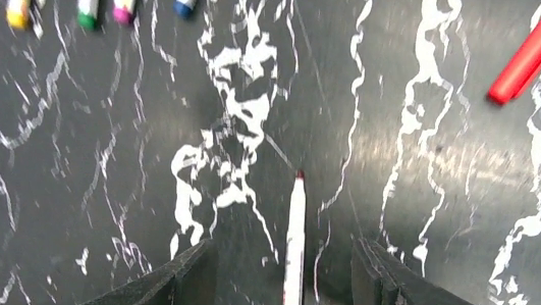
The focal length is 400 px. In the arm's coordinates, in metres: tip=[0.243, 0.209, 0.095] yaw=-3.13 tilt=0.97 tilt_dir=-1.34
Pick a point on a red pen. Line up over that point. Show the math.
Red pen: at (292, 290)
Going straight down, the gripper lands at: (328, 239)
Gap right in the picture ≈ -0.020 m
Gap up in the picture ≈ -0.028 m
Picture right, in the arm's axes = (cos(yaw), sin(yaw)) = (cos(-3.13), sin(-3.13)) = (-1.000, -0.012)
Picture up, in the arm's axes = (-sin(yaw), cos(yaw)) = (0.012, -1.000)
Move = gap right × picture right + gap up × picture up = -0.020 × (-1.000, -0.012) + (-0.028) × (0.012, -1.000) = (0.020, 0.028) m
Goal = tip + move = (0.243, 0.209) + (0.020, 0.028) = (0.263, 0.237) m
Distance to move = √(0.020² + 0.028²) = 0.034 m
Lined up already (within 0.02 m)? 0.034 ≥ 0.02, so no
